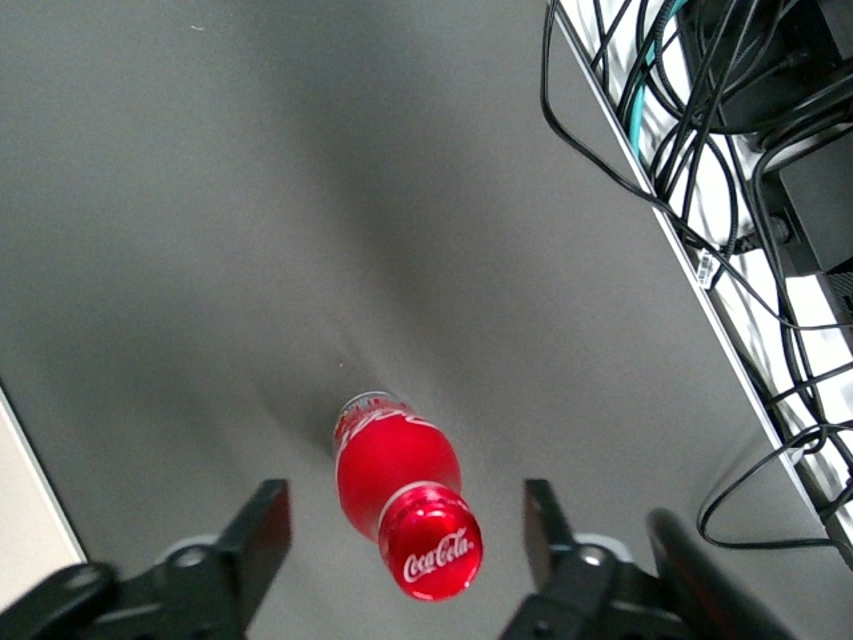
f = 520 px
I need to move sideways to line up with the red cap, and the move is 0.9 centimeters right.
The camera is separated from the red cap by 13.5 centimeters.
